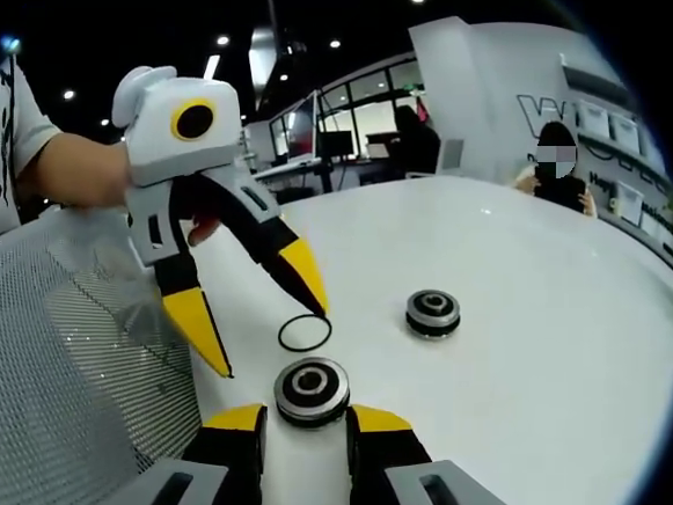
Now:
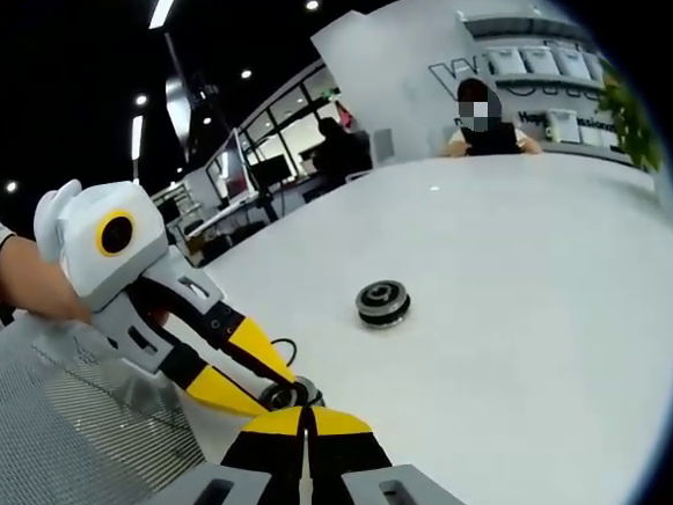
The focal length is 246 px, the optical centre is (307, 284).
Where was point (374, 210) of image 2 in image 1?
[435, 215]
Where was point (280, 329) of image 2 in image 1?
hidden
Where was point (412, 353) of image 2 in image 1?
[450, 375]
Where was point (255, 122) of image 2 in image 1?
[331, 92]
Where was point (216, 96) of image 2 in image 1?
[302, 54]
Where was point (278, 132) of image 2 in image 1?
[351, 109]
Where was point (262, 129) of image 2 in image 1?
[336, 101]
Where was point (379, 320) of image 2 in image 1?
[424, 329]
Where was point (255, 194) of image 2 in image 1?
[317, 159]
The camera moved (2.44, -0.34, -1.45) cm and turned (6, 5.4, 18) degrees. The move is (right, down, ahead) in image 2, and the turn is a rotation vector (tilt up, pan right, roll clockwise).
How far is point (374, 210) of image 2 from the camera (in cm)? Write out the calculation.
In image 1: (435, 215)
Lens distortion: too large to triangulate
Depth ≈ 43.3 cm
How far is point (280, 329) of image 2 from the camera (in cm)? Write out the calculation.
In image 1: hidden, so can't triangulate
Depth ≈ 23.3 cm
